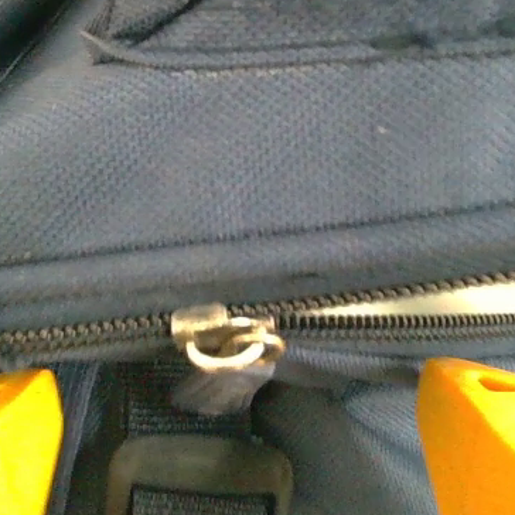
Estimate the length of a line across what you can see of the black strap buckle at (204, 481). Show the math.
Physical span: about 3.5 cm
Opposite edges: (108, 481), (292, 481)
Span in pixels = 292 - 108 = 184 px
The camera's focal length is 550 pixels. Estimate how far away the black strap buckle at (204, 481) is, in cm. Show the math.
Depth = focal length * physical span / span in pixels = 550 * 3.5 / 184 = 10.5 cm
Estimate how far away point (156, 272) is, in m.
0.079
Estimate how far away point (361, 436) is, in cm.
10.0
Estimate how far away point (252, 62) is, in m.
0.078
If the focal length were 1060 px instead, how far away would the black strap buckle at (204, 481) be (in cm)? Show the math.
Depth = focal length * physical span / span in pixels = 1060 * 3.5 / 184 = 20.2 cm
